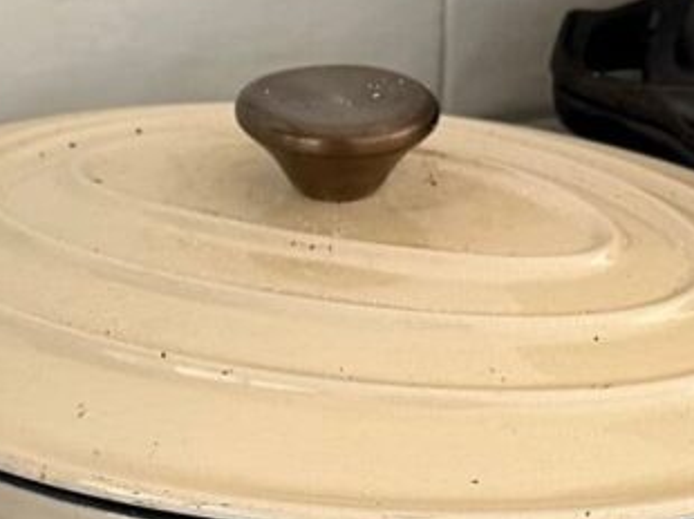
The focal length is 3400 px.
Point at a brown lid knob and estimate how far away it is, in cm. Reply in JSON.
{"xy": [336, 124], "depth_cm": 78.5}
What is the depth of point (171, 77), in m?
0.980
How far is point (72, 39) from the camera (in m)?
0.955
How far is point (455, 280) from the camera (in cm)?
78.4
